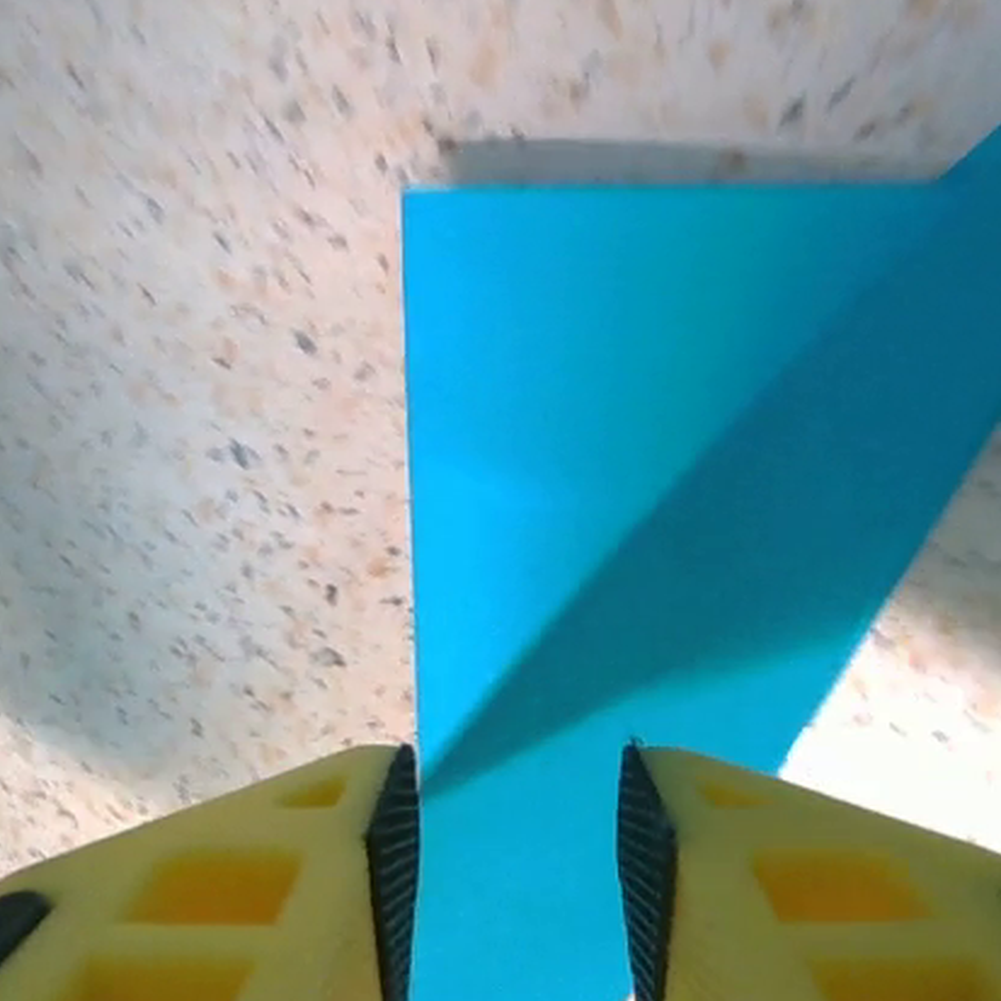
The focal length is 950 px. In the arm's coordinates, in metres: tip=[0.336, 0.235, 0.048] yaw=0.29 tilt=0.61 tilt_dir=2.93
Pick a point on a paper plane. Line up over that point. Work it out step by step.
Paper plane: at (648, 408)
Going straight down, the gripper lands at: (667, 659)
Error right in the image ≈ -0.003 m
Error up in the image ≈ 0.033 m
Image right, in the arm's axes = (cos(yaw), sin(yaw)) = (cos(0.29), sin(0.29)) = (0.958, 0.286)
Image up, in the arm's axes = (-sin(yaw), cos(yaw)) = (-0.286, 0.958)
Move = error right × image right + error up × image up = -0.003 × (0.958, 0.286) + 0.033 × (-0.286, 0.958) = (-0.012, 0.031) m
New position = tip + move = (0.336, 0.235) + (-0.012, 0.031) = (0.324, 0.266) m
Distance to move = √((-0.012)² + 0.031²) = 0.033 m
Lined up already (within 0.02 m)? 0.033 ≥ 0.02, so no
